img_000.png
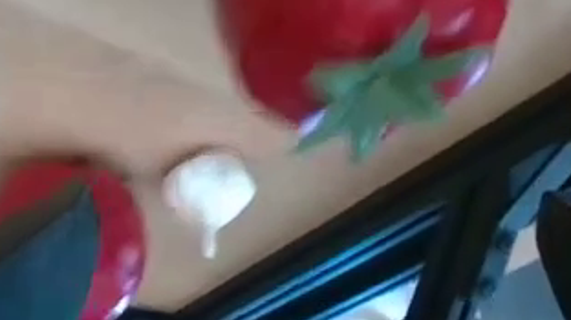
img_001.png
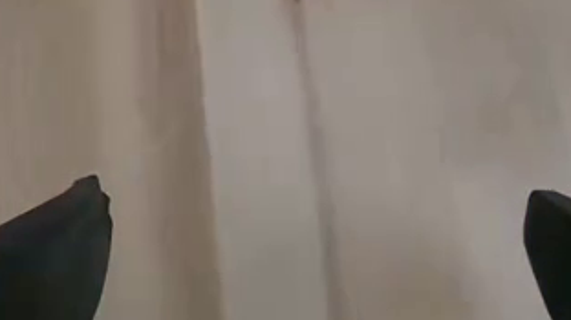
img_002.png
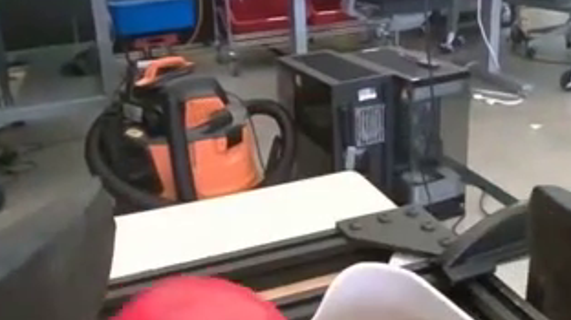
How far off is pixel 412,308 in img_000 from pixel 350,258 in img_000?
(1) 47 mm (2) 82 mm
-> (1) 47 mm
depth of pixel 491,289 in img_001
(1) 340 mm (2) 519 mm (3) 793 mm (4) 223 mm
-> (4) 223 mm
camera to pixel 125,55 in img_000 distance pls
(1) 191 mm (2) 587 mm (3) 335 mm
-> (1) 191 mm
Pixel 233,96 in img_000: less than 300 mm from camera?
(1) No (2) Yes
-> (2) Yes
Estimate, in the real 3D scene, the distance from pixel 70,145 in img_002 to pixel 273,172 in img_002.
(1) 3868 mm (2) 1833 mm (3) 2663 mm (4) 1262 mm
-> (4) 1262 mm
